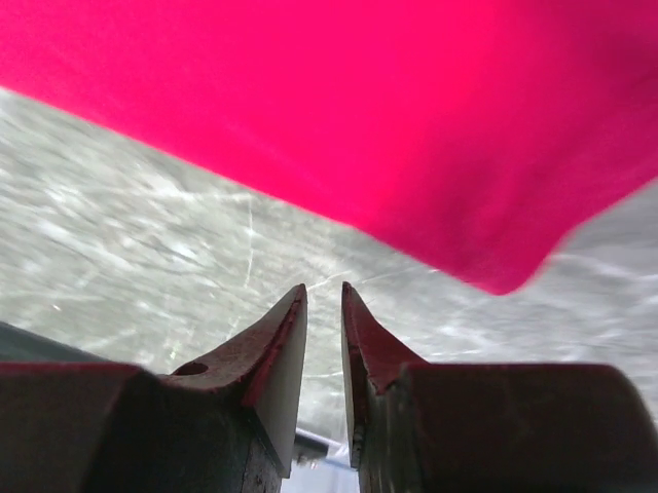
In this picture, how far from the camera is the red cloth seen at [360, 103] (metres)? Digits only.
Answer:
0.119
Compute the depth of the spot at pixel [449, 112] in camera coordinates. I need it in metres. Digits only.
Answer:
0.116
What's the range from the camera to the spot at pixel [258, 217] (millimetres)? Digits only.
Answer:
169
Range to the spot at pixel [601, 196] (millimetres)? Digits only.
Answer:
129
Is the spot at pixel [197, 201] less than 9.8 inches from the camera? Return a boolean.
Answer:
true
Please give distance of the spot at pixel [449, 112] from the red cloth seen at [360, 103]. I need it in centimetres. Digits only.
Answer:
2.6
